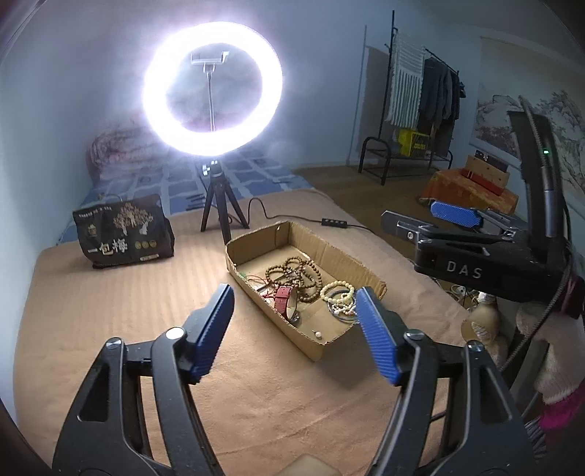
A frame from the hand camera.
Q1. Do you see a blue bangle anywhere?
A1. no

